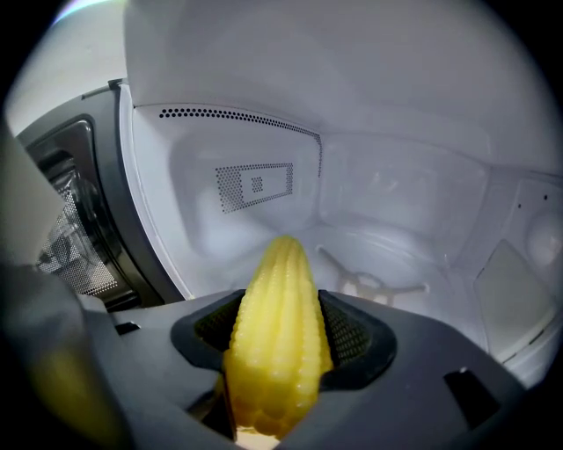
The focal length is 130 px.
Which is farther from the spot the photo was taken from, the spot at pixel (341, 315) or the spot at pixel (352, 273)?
the spot at pixel (352, 273)
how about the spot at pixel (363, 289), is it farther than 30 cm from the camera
nope
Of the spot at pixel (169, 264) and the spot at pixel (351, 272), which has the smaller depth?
the spot at pixel (169, 264)
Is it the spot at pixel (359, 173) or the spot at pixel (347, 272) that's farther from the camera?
the spot at pixel (359, 173)
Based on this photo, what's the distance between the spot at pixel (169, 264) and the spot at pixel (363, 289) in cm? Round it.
around 21 cm
